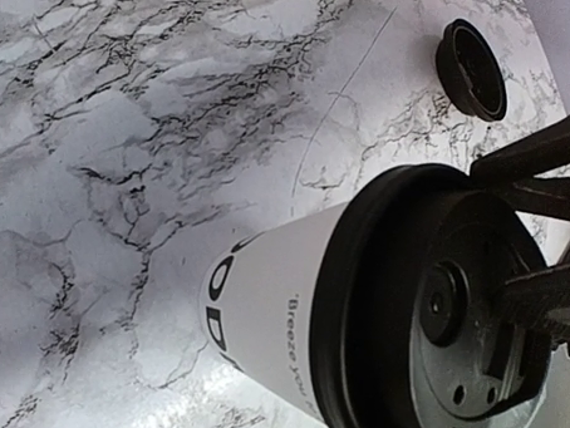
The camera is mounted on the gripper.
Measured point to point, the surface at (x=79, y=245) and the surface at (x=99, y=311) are 3 cm apart.
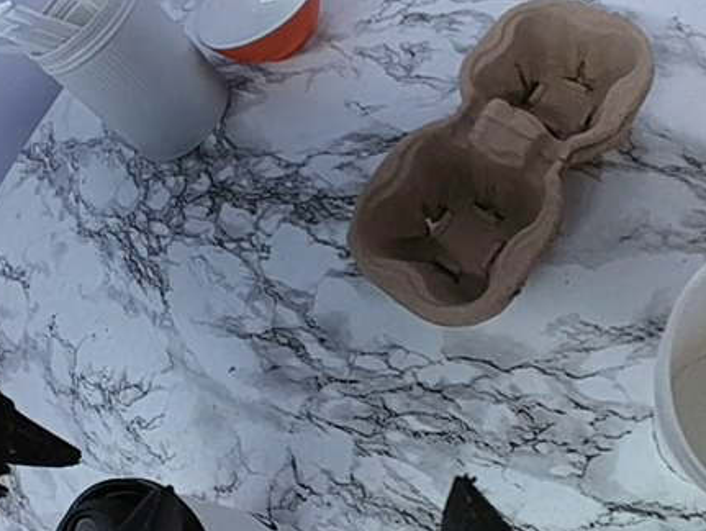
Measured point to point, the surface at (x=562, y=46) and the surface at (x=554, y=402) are 21 cm apart.
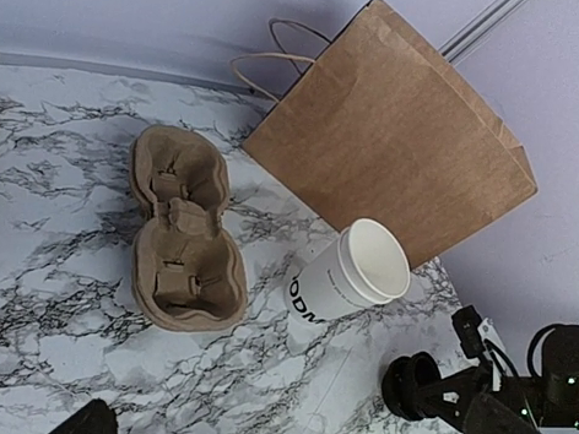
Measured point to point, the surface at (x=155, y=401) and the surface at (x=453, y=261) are 67 cm apart.
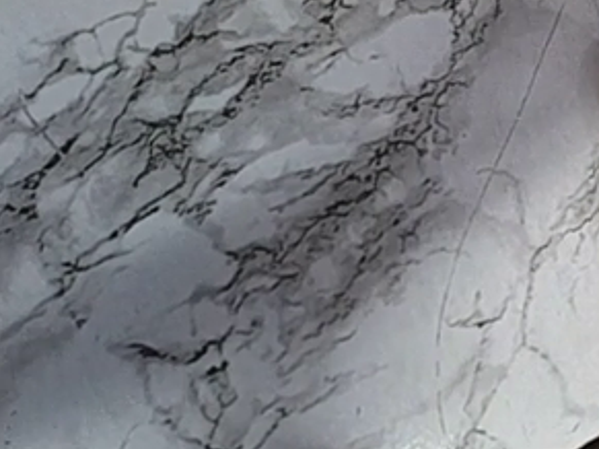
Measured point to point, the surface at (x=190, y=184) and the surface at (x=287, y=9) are 7 cm apart.
